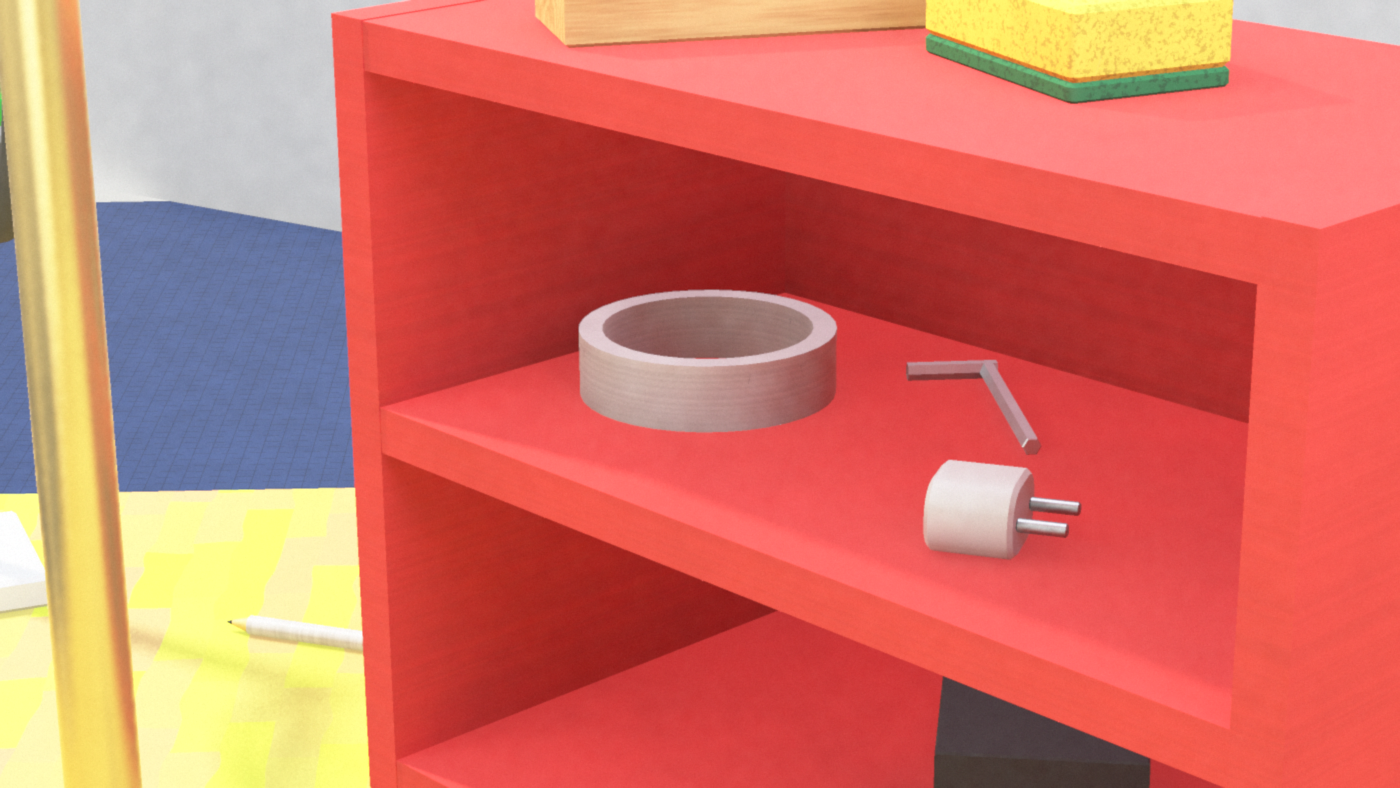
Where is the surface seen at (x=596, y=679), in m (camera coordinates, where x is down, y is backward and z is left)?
(0.113, -1.069, 0.041)

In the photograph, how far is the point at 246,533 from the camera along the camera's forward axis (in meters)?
1.270

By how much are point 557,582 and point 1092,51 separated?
354 mm

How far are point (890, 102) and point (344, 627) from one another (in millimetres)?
468

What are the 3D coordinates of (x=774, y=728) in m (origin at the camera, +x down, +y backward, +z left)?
(0.128, -1.028, -0.028)

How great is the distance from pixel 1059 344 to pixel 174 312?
4044 millimetres

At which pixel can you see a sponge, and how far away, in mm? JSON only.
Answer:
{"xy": [1087, 44], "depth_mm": 781}

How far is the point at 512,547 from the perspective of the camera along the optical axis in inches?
40.19

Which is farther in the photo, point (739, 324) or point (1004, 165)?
point (739, 324)

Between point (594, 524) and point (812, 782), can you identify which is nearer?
point (594, 524)

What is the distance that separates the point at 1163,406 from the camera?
0.956 meters

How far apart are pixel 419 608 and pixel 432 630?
0.012 metres

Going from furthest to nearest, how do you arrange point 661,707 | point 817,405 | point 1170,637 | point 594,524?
point 661,707 > point 817,405 > point 594,524 > point 1170,637

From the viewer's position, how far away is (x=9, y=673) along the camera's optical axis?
1.122 m

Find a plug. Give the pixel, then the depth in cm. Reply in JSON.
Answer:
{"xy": [987, 510], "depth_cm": 81.0}

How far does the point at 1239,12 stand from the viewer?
167.11 inches

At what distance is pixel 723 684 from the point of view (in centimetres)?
106.6

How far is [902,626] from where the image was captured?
31.10 inches

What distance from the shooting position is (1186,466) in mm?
898
